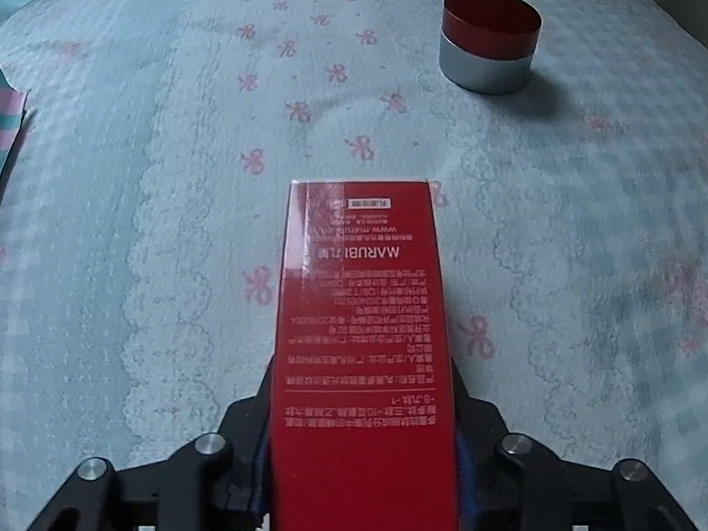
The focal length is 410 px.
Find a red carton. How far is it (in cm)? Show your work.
Position in the image: (362, 374)
Opposite edges: (271, 380), (451, 378)
Span in pixels = √((451 − 271)² + (380 − 378)²) = 180 px
Physical span ≈ 4.1 cm
Distance = focal length × physical span ÷ span in pixels = 410 × 4.1 ÷ 180 = 9.3 cm
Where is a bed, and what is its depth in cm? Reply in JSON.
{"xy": [655, 277], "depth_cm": 13.7}
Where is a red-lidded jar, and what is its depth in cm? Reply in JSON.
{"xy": [490, 39], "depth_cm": 16.5}
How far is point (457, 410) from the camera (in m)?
0.088
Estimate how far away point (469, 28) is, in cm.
16.5
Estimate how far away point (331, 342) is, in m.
0.092
